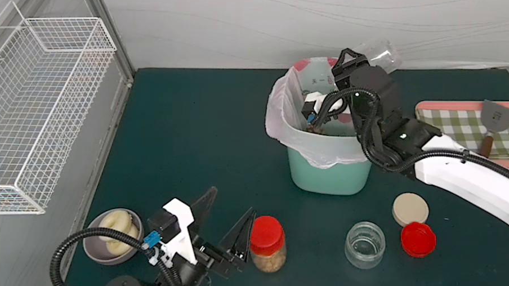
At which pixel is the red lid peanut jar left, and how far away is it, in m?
(267, 244), 0.773 m
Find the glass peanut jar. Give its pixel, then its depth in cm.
(365, 242), 90.4 cm
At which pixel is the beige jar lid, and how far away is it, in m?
(409, 207), 0.942 m
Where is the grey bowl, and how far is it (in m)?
(97, 249), 0.854 m
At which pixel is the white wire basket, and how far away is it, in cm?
(10, 129), 70.2 cm
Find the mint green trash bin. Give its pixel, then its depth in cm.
(351, 177), 93.3 cm
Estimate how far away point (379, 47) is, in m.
0.753
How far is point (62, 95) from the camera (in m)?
0.642
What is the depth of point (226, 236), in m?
0.575
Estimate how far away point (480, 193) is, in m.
0.523
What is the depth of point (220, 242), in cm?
56.6
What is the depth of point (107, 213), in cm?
86.9
